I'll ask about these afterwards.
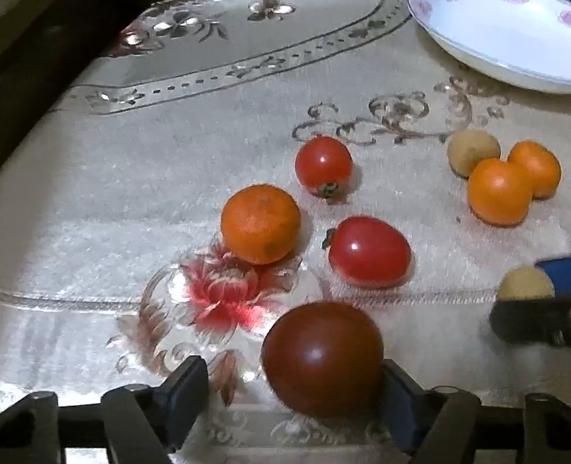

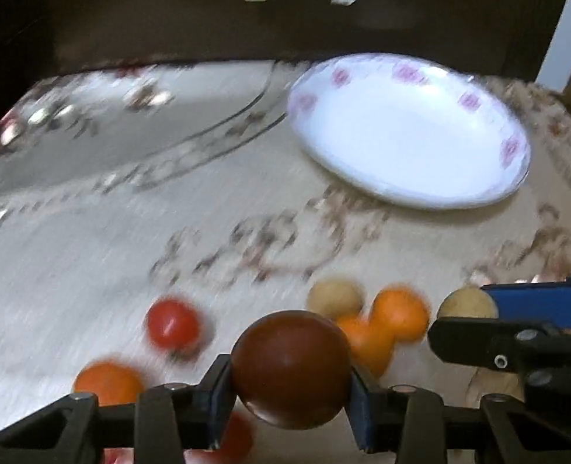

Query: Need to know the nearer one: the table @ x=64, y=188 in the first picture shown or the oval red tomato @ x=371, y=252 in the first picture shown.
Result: The oval red tomato.
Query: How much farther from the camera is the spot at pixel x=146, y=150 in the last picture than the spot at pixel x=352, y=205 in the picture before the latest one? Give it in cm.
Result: 8.7 cm.
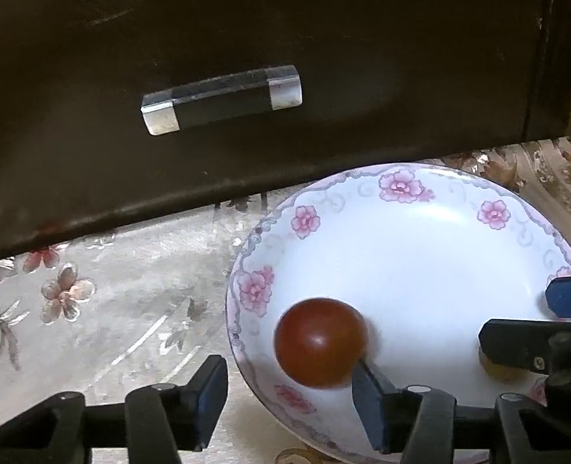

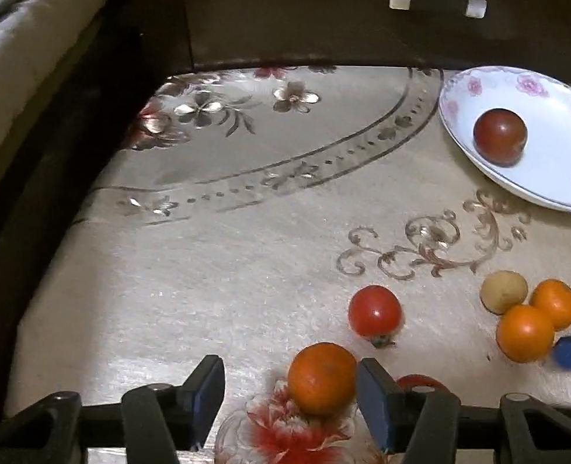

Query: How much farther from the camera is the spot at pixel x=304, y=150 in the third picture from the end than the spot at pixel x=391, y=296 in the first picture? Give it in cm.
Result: 13.0 cm.
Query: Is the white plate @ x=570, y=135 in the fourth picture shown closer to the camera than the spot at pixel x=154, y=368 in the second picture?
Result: No.
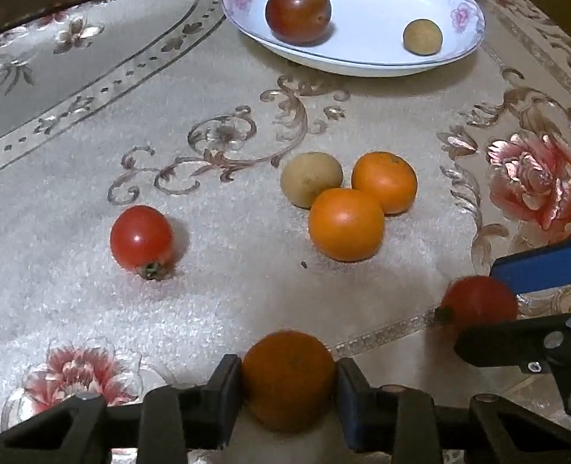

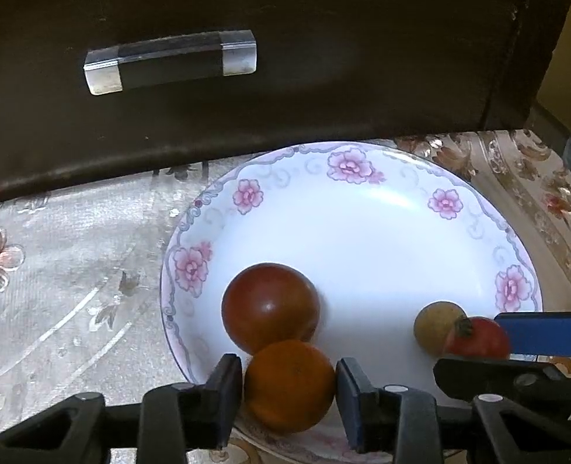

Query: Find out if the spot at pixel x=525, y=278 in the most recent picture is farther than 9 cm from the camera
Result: Yes.
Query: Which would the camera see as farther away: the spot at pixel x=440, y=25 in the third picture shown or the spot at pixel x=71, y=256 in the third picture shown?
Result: The spot at pixel x=71, y=256 in the third picture shown.
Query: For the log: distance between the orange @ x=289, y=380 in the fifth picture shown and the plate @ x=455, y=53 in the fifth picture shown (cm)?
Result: About 22.0 cm.
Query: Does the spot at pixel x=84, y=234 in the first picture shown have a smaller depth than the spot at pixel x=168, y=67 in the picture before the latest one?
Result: Yes.
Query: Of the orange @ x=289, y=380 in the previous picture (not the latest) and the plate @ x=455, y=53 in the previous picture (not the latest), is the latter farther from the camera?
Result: Yes.
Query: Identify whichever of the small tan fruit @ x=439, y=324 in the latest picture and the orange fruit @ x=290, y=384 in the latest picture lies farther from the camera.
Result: The small tan fruit.
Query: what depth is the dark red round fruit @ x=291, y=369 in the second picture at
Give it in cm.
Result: About 11.6 cm.
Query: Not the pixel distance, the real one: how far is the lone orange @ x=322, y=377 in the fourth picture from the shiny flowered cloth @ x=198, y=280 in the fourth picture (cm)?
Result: About 10.0 cm.
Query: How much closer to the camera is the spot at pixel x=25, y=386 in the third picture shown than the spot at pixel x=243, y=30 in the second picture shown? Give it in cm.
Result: 14.3 cm.
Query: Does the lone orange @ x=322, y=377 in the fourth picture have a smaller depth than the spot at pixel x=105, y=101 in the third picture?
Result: Yes.
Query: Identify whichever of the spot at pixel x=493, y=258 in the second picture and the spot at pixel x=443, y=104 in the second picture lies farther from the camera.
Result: The spot at pixel x=443, y=104 in the second picture.
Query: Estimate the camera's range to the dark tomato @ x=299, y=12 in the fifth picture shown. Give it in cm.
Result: About 24.4 cm.
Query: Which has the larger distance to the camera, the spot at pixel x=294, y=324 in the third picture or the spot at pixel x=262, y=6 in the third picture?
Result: The spot at pixel x=262, y=6 in the third picture.
